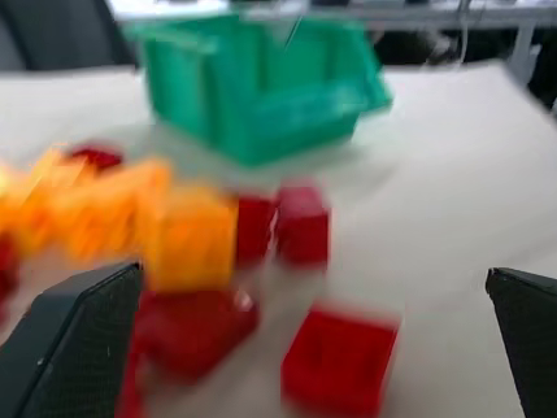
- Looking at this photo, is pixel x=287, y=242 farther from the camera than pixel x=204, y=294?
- yes
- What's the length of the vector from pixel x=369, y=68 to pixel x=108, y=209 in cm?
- 28.7 cm
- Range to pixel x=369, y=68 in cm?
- 45.6 cm
